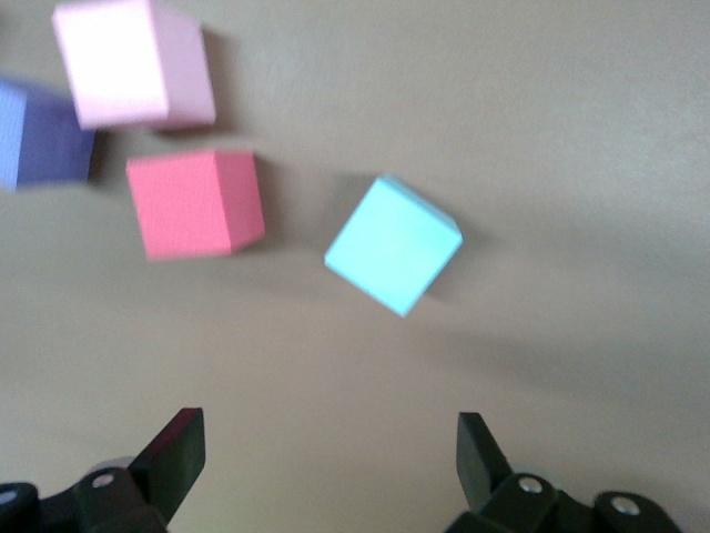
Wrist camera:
Seen from the camera, does reaching the red block @ [198, 202] from its right put the hand between the blue block @ [397, 239] and the red block @ [198, 202]? yes
If a grasp were aimed at the exact centre of this view, on which side of the red block @ [198, 202] would the gripper close, right or left? right
